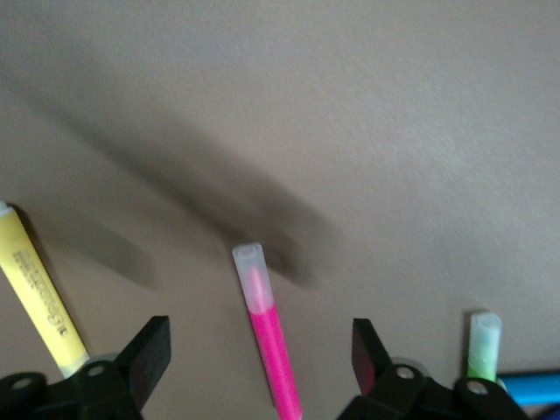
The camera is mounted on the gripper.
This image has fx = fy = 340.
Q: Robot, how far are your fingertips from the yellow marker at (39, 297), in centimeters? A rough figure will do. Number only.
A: 12
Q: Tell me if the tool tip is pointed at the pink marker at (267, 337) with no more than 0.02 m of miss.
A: yes
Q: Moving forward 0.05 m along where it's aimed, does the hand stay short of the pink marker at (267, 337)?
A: no
